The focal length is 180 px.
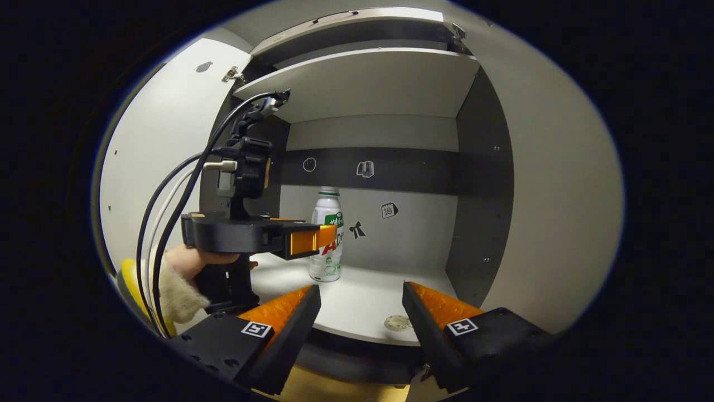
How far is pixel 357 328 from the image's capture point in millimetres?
184

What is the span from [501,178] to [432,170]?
22.5 centimetres

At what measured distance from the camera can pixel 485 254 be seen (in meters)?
0.181

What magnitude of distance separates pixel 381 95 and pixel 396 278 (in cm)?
44.5

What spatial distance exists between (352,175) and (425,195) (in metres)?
0.182

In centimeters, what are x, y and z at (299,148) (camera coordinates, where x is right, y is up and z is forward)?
(-16.7, 18.5, 46.9)

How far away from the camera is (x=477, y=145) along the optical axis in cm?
23.2

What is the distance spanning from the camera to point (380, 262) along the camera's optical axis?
42.1 centimetres

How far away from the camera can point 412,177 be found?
38.9 centimetres

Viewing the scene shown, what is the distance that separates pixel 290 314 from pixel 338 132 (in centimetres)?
45.6

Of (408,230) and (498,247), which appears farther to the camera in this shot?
(408,230)

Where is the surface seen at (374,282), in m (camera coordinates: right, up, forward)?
(0.032, -0.174, 0.324)

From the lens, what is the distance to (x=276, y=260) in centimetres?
38.3

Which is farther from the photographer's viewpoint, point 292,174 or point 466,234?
point 292,174

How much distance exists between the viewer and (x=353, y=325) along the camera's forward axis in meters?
0.188

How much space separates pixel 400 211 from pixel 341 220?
0.509 feet

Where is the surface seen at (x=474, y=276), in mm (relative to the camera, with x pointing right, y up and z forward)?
(165, -113, 194)

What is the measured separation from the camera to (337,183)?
0.440 m

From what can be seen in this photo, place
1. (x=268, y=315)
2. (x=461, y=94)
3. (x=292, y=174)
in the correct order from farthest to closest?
(x=292, y=174) → (x=461, y=94) → (x=268, y=315)

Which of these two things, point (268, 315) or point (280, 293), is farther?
point (280, 293)

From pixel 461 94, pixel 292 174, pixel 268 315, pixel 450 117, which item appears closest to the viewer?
pixel 268 315

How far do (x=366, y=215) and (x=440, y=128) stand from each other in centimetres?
30.3

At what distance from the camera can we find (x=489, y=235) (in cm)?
17.9
